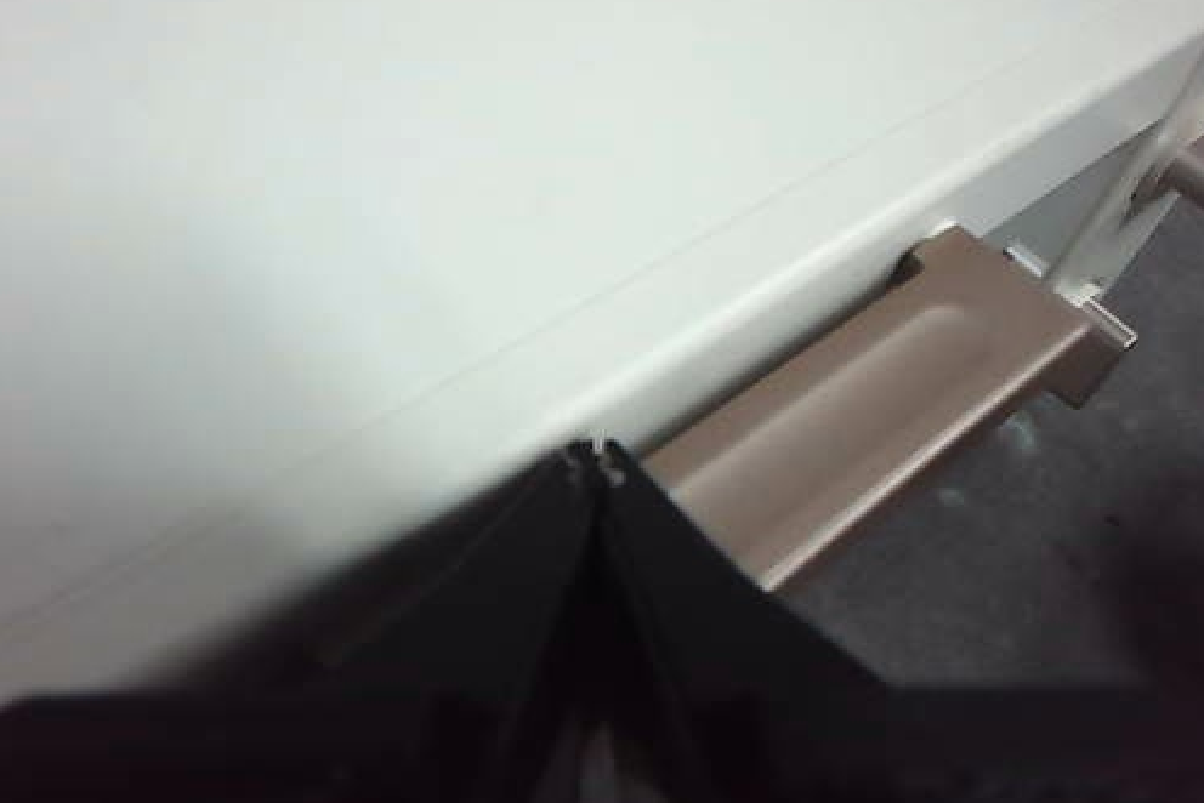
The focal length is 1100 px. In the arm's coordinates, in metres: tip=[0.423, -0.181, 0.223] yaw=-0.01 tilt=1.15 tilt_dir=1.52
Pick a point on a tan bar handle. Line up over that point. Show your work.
Tan bar handle: pixel (892, 401)
Spot straight below the gripper: (597, 551)
Error right in the image ≈ 0.045 m
Error up in the image ≈ 0.033 m
Image right, in the arm's axes = (cos(yaw), sin(yaw)) = (cos(-0.01), sin(-0.01)) = (1.000, -0.010)
Image up, in the arm's axes = (-sin(yaw), cos(yaw)) = (0.010, 1.000)
Move = error right × image right + error up × image up = 0.045 × (1.000, -0.010) + 0.033 × (0.010, 1.000) = (0.045, 0.033) m
New position = tip + move = (0.423, -0.181) + (0.045, 0.033) = (0.468, -0.148) m
Length of the move = √(0.045² + 0.033²) = 0.056 m
Lined up already (within 0.02 m)? 0.056 ≥ 0.02, so no
